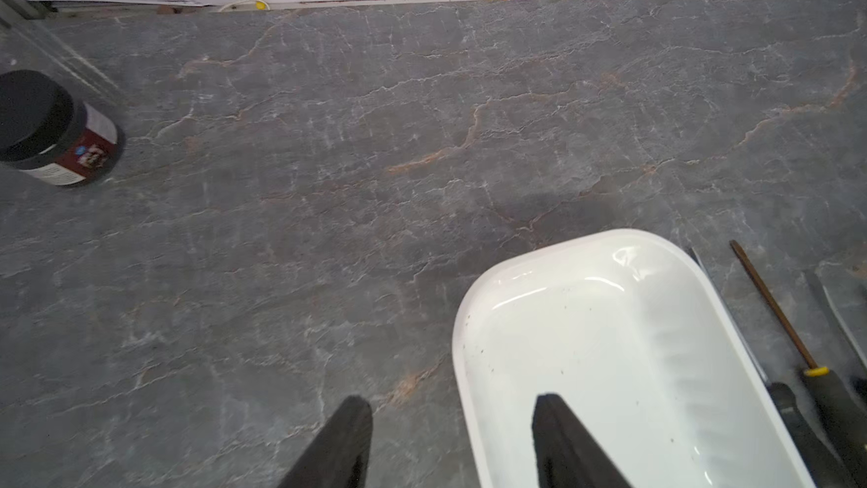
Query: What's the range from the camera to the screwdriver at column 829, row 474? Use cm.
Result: From the look of it, the screwdriver at column 829, row 474 is 22.3 centimeters from the camera.
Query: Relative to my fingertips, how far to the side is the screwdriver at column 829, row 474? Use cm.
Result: The left-right offset of the screwdriver at column 829, row 474 with respect to the end effector is 26.0 centimeters to the right.
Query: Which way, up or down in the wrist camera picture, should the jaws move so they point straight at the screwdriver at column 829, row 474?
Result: For pointing at the screwdriver at column 829, row 474, the required shift in the wrist image is down.
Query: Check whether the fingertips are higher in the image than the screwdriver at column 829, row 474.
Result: Yes.
